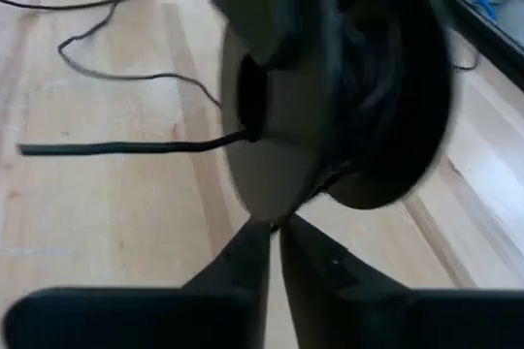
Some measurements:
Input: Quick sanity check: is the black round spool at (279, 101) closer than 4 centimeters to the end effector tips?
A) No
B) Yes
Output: A
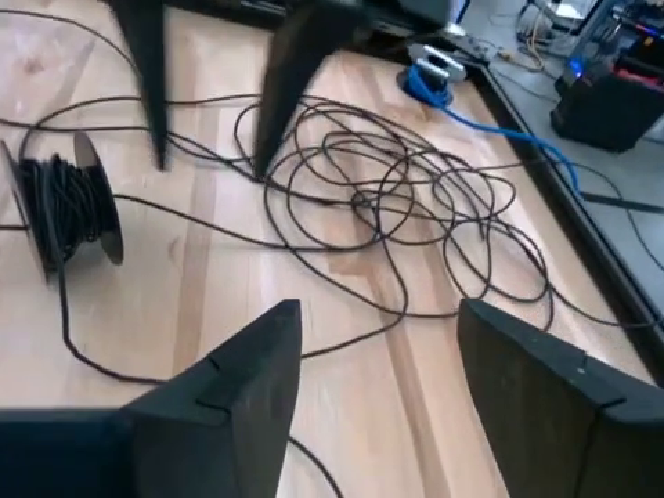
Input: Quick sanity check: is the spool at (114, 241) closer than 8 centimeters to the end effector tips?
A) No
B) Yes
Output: A
